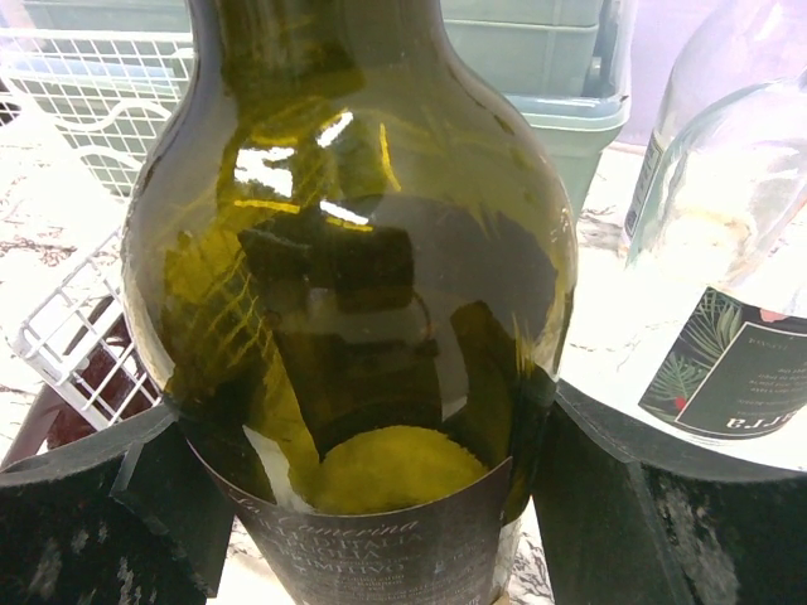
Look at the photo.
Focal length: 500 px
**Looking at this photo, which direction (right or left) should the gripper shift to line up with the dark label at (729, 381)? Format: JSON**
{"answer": "right"}

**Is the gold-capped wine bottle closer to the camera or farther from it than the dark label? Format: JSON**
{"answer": "closer"}

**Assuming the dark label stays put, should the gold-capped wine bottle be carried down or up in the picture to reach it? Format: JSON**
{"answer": "down"}

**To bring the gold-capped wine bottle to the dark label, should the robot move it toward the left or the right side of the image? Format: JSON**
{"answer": "right"}

